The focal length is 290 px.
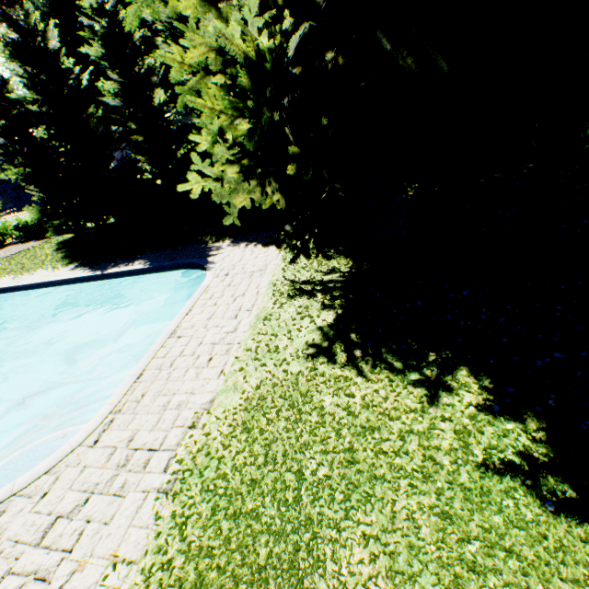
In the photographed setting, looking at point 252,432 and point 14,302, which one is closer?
point 252,432

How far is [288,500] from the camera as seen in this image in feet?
13.4

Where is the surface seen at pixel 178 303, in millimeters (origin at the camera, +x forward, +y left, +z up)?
(14586, 5766, -433)

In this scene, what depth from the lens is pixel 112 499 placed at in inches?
185

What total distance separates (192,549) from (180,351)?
14.8 feet

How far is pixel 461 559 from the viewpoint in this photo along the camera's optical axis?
3234mm

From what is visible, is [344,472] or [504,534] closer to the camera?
[504,534]

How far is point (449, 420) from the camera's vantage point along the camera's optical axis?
454 centimetres

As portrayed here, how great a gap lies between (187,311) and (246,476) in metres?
5.82

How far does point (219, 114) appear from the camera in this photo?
638 centimetres

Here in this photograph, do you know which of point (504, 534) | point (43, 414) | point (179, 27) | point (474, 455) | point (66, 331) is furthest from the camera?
point (66, 331)

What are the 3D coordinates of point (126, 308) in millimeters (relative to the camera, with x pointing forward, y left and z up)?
(15430, 8800, -747)

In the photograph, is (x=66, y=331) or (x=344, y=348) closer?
(x=344, y=348)

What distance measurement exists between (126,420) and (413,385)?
5.71m

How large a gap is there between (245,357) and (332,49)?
697 centimetres

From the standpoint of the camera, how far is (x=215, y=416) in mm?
5625

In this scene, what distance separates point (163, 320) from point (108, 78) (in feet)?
122

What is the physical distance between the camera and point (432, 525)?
3.53 m

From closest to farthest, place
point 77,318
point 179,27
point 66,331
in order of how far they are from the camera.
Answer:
point 179,27
point 66,331
point 77,318

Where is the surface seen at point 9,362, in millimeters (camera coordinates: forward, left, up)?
(14344, 13873, -3295)

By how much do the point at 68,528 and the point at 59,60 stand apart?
24.8 meters

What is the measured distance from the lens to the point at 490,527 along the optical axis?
3.40 m

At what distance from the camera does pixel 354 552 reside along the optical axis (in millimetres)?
3498
